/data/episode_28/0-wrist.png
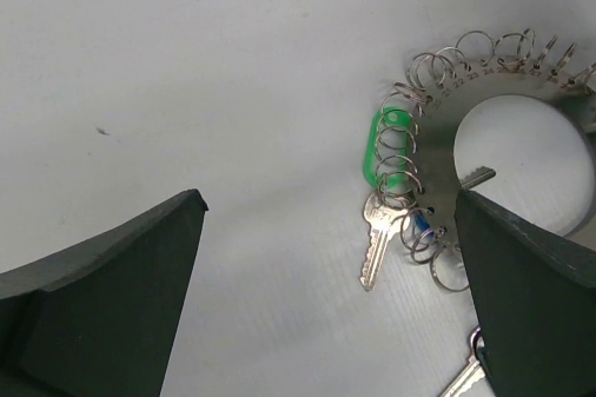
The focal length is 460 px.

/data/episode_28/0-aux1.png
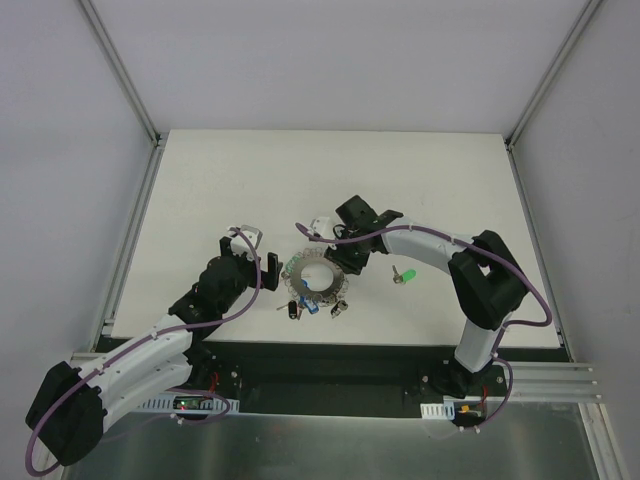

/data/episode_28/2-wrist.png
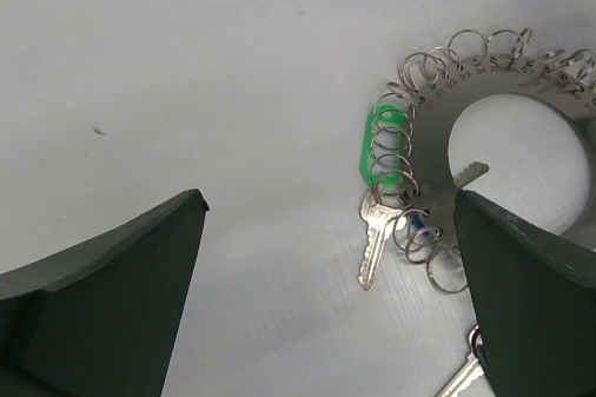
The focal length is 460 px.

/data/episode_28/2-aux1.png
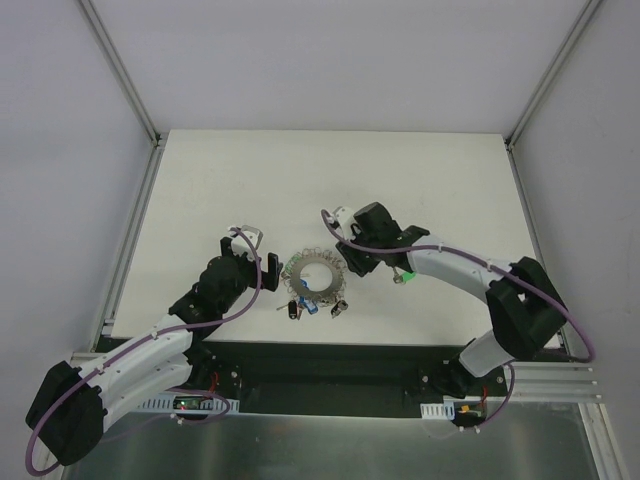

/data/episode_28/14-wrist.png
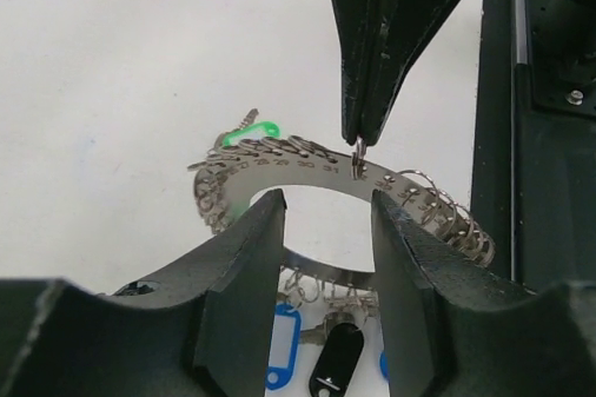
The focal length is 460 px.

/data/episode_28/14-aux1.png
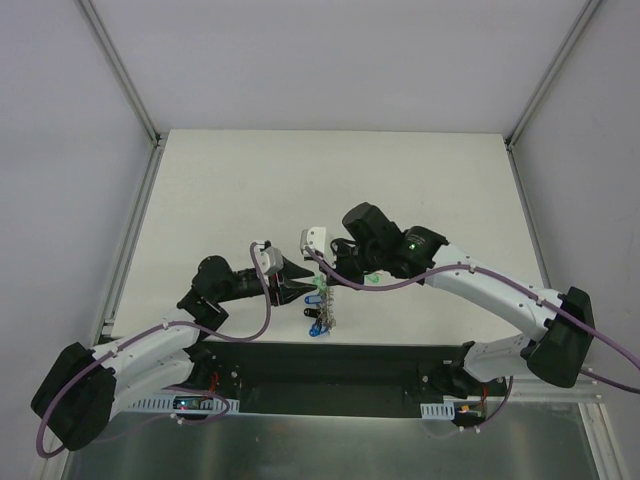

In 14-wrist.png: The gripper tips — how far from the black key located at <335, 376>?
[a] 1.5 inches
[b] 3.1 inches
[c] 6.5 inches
c

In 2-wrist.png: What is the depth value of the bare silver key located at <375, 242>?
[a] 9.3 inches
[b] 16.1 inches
a

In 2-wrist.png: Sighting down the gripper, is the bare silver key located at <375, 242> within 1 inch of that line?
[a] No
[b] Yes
a

